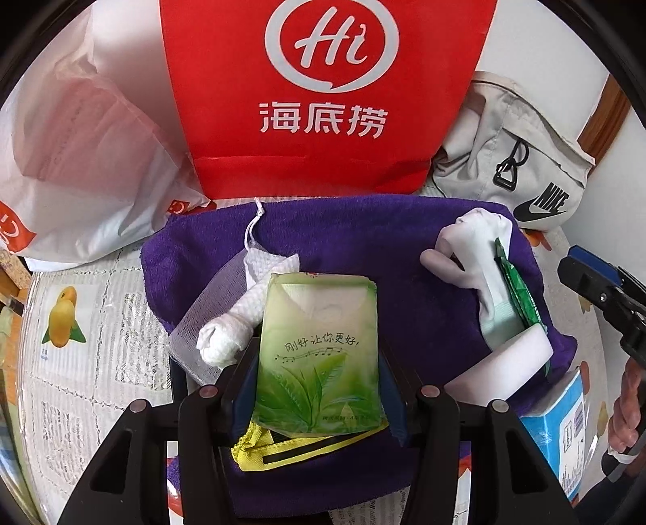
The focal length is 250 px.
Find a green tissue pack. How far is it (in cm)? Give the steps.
Pixel: (317, 369)
Opposite edges: (259, 355), (377, 355)
Span in the image = 377 − 259 = 118 px
Actual span ≈ 5.1 cm
Depth = focal length × actual span ÷ span in the image = 250 × 5.1 ÷ 118 = 10.8 cm
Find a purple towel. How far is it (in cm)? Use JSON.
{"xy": [375, 238], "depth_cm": 21.1}
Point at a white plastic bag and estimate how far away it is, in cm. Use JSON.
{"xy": [122, 166], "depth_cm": 12.9}
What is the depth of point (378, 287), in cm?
19.5
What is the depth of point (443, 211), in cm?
21.3
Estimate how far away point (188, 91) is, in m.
0.120
